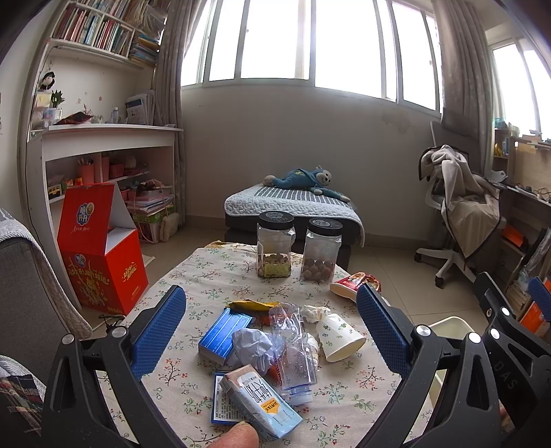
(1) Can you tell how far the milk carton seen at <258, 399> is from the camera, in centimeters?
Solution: 21.2
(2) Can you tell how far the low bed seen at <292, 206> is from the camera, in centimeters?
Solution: 84.1
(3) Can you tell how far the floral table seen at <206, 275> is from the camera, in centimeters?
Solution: 55.1
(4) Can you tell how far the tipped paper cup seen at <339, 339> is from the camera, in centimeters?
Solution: 31.8
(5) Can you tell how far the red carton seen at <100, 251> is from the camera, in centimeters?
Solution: 53.6
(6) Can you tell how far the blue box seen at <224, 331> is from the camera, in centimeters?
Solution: 33.6
